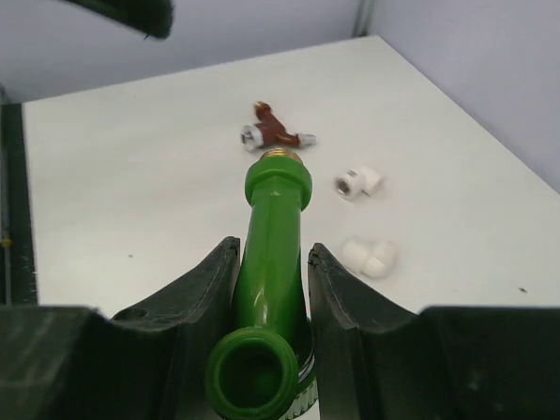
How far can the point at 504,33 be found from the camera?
544 mm

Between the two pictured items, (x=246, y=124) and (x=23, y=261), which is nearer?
(x=23, y=261)

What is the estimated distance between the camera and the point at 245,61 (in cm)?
69.4

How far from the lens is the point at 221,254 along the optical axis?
0.411ft

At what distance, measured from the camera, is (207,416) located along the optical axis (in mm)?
93

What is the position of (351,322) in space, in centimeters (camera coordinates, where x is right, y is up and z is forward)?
(1.4, -2.1, 7.0)

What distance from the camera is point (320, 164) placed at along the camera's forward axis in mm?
543

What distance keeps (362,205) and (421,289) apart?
0.133 m

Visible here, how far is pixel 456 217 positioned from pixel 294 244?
44.3 cm

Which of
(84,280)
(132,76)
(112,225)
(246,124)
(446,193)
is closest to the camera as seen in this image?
(84,280)

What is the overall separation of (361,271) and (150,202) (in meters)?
0.283

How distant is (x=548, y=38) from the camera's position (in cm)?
49.2

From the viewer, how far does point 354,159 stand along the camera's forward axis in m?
0.553

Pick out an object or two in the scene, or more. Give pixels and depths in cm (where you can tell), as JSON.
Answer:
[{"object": "brown faucet", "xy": [277, 135], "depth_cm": 54.1}, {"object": "green water faucet", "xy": [274, 262]}]

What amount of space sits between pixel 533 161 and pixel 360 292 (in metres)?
0.613

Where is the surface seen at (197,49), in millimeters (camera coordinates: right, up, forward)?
(-161, 315, 710)

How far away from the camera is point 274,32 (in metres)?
0.753

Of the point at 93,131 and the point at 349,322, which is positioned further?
the point at 93,131
